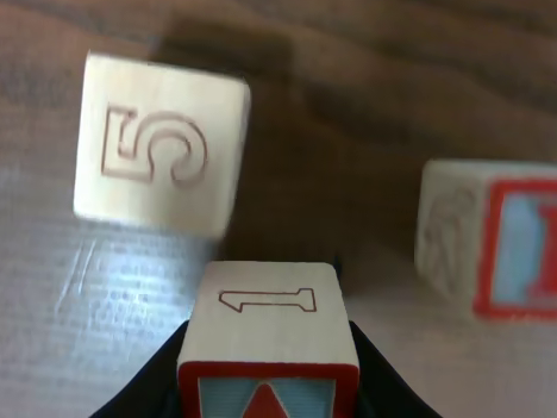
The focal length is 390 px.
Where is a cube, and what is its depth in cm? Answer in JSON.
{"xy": [525, 223], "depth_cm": 7.4}
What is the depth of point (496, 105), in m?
0.099
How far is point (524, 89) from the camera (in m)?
0.098
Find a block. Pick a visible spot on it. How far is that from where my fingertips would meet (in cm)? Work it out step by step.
Where the fingertips would meet: at (260, 341), depth ≈ 9.5 cm
Block: at (164, 113), depth ≈ 6.9 cm
Ahead = object depth − fingertip depth = 6.9 − 9.5 = -2.6 cm
Right of the fingertips ≈ -1.7 cm
Down from the fingertips ≈ -5.0 cm
Total distance = √(ahead² + right² + down²) = √((-2.6)² + (-1.7)² + (-5.0)²) = 5.9 cm
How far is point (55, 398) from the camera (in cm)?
11.5
